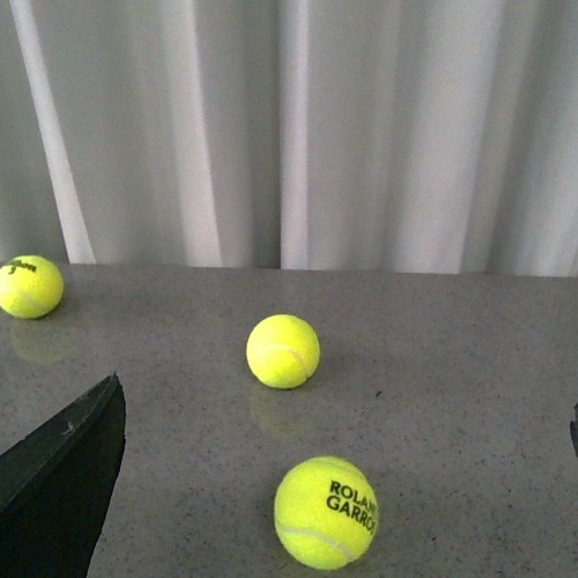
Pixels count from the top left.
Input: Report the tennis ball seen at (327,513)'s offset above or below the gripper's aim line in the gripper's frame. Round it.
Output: 22 centimeters down
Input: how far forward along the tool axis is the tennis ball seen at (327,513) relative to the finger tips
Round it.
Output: 13 centimeters
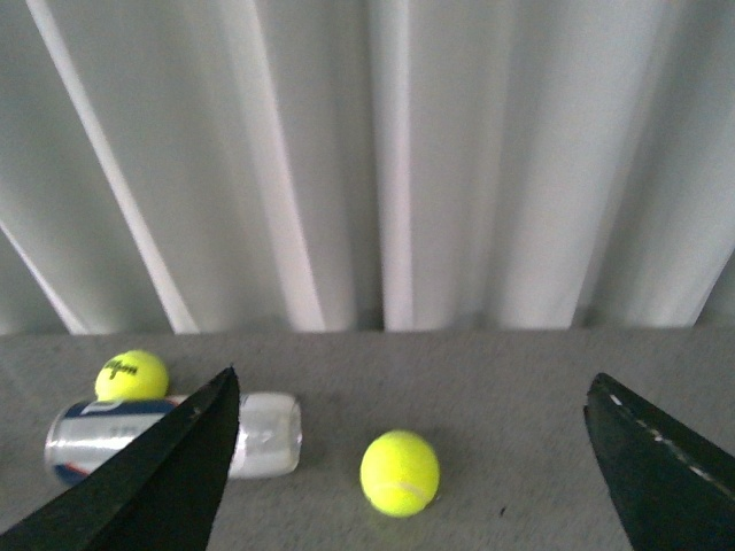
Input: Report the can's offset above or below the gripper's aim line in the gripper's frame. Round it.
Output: 23 centimeters down
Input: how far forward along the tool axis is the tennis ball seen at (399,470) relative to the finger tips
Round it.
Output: 17 centimeters
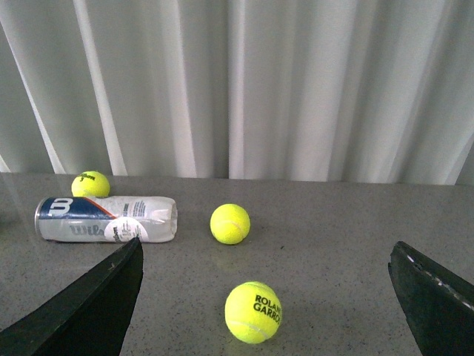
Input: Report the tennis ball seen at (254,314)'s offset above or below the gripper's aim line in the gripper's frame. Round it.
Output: 22 centimeters down
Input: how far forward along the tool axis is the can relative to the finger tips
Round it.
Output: 30 centimeters
